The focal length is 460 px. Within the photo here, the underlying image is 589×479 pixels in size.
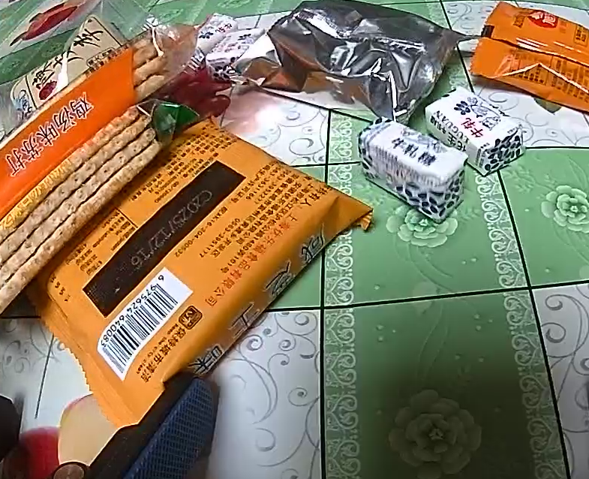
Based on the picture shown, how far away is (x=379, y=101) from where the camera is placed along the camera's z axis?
16.8cm

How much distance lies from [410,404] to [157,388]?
0.212 ft

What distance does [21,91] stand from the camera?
19.0cm

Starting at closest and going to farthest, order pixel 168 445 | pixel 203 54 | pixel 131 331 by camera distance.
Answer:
1. pixel 168 445
2. pixel 131 331
3. pixel 203 54

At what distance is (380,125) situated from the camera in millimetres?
146

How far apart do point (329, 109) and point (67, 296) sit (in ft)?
0.407

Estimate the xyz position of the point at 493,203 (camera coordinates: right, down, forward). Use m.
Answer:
(0.065, -0.012, 0.142)

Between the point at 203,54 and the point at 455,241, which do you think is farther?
the point at 203,54

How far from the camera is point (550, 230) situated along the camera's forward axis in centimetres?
13.2

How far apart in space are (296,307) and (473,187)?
0.236 ft

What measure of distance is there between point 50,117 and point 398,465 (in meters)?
0.146

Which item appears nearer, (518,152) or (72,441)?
(72,441)

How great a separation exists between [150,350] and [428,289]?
80mm

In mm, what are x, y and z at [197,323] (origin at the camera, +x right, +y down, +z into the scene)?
(-25, 21, 116)

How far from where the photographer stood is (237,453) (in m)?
0.111

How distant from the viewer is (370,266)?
0.138 m

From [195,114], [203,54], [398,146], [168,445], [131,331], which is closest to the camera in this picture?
[168,445]

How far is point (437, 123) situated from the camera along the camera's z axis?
15.5 centimetres

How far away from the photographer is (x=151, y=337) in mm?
116

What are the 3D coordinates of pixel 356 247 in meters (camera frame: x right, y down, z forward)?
(0.019, 0.002, 0.143)

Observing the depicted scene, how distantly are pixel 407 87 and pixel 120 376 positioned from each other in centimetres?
13.7

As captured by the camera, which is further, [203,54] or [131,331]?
[203,54]

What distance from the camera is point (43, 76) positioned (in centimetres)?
18.7
